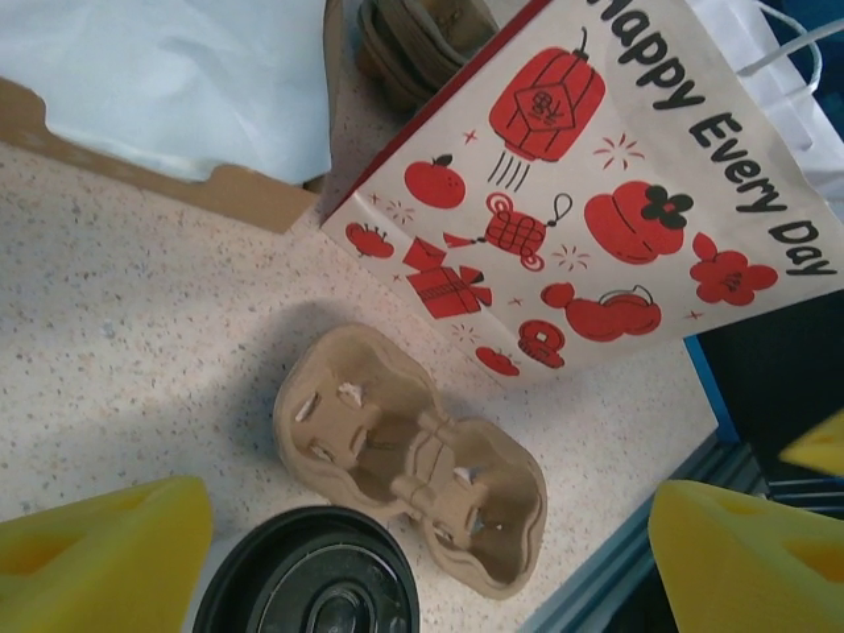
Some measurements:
Robot, how far are your fingertips from the round black plastic lid? Roughly is fine.
It's 11 cm.
Robot, how far are your fingertips from the bag at pixel (594,201)? Roughly is fine.
It's 23 cm.
Robot, how far are your fingertips from the brown pulp cup carrier at pixel (367,435)? Roughly is fine.
It's 26 cm.
